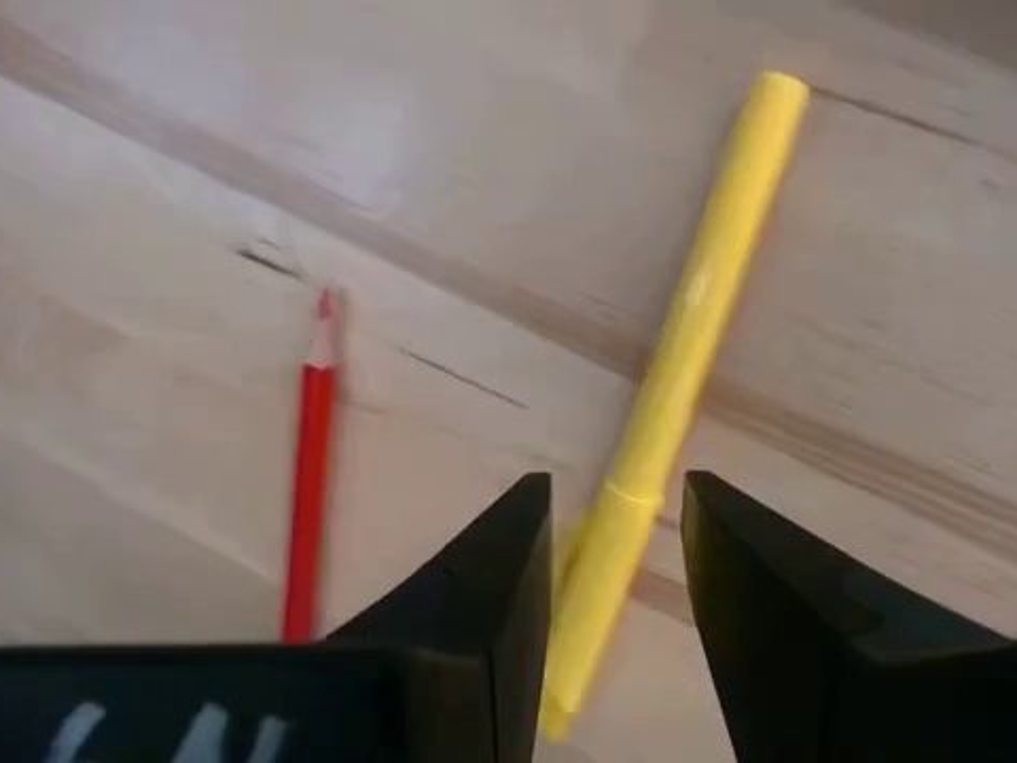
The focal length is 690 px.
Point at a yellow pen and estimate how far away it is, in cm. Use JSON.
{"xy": [611, 539], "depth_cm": 13.9}
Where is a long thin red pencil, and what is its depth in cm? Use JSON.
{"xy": [318, 371], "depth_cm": 14.5}
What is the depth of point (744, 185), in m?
0.115
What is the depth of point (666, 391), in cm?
12.7
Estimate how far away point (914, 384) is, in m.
0.122
